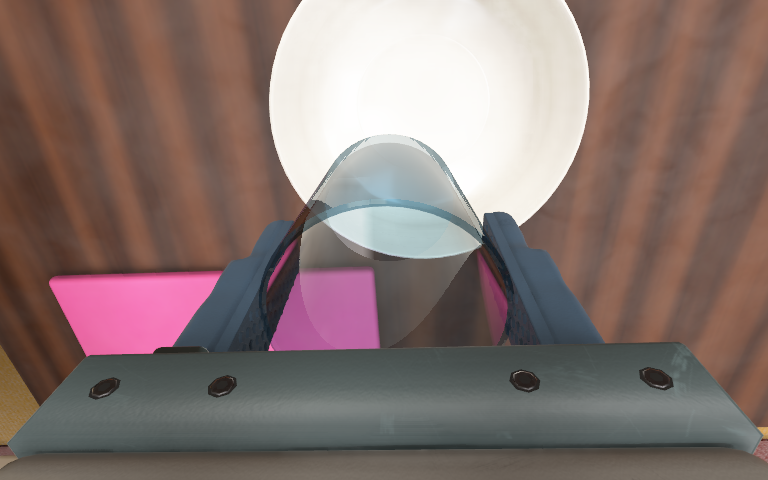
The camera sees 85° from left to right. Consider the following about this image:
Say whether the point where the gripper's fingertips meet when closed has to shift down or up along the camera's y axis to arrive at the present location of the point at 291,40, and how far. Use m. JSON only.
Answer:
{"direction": "up", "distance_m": 0.107}

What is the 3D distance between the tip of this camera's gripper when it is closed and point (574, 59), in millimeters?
153

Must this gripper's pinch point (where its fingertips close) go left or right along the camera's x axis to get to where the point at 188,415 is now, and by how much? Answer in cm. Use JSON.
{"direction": "left", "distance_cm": 3.3}

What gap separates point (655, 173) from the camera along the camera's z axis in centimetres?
30.6

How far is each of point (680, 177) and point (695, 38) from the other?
0.094 meters

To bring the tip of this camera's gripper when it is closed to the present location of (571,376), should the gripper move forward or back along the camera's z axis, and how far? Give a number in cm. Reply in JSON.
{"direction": "back", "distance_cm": 9.5}

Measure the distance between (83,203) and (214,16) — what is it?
0.606ft

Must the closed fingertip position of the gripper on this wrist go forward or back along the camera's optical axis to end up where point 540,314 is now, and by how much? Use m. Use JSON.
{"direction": "back", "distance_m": 0.061}

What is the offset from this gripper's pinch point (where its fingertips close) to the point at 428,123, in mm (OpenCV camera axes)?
(29, -79, 124)

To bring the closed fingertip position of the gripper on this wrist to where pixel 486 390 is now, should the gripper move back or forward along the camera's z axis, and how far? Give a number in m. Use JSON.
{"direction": "back", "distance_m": 0.097}

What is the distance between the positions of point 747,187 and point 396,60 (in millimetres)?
274

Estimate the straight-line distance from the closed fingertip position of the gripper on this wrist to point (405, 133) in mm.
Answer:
148

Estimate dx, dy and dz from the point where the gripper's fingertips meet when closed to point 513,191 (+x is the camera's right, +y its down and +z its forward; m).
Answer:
(0.085, -0.032, 0.117)

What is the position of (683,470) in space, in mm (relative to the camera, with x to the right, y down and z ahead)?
(38, 29, 53)

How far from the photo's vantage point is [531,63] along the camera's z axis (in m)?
0.256

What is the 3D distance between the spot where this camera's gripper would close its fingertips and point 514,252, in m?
0.052

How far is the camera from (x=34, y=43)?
0.911 feet

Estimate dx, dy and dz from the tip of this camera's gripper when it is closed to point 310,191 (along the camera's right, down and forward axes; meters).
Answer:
(-0.049, -0.031, 0.106)

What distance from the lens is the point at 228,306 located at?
112 mm

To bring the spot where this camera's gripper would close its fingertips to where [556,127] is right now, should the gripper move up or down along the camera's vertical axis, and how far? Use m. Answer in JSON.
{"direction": "up", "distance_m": 0.068}
